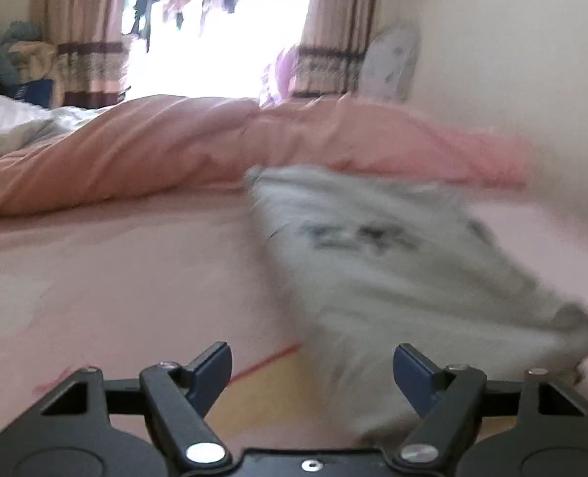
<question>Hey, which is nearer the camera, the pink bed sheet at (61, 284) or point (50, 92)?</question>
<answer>The pink bed sheet at (61, 284).</answer>
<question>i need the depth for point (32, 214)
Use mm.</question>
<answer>Around 513 millimeters.</answer>
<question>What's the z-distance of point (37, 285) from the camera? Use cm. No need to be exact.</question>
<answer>Around 31 centimeters.</answer>
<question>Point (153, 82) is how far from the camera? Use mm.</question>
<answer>Around 2504 millimeters.</answer>
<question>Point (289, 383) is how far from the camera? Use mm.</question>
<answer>Around 228 millimeters.</answer>
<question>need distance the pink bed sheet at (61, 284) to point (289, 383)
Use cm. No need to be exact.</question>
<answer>Around 26 centimeters.</answer>
